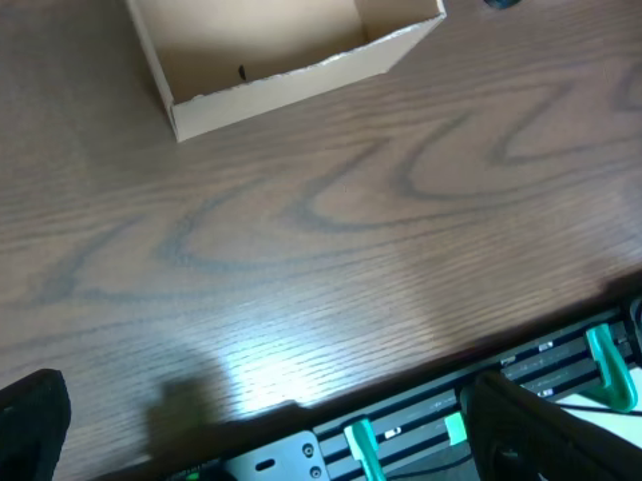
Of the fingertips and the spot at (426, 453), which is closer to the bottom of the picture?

the spot at (426, 453)

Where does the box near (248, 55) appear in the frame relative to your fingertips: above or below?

above

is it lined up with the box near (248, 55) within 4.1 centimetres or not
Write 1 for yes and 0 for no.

0

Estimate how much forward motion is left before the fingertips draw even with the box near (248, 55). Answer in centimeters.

32.3

